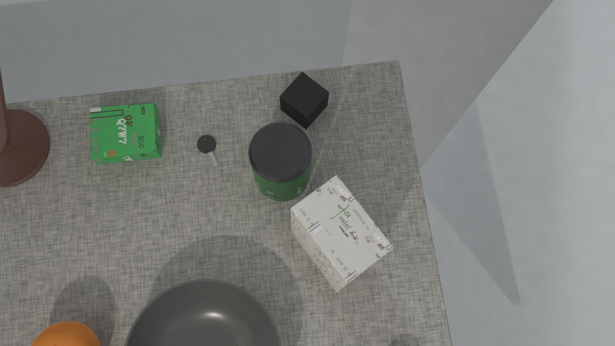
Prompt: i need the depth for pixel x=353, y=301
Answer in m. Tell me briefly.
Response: The depth is 0.720 metres.

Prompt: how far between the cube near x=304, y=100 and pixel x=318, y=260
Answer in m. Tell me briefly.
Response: Roughly 0.212 metres in a straight line.

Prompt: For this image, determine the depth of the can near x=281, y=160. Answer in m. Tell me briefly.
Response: The can near x=281, y=160 sits about 0.652 metres away.

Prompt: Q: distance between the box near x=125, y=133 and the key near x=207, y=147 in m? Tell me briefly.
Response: I get 0.108 metres.

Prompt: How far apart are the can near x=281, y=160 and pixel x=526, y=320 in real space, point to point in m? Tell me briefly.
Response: Looks like 0.543 metres.

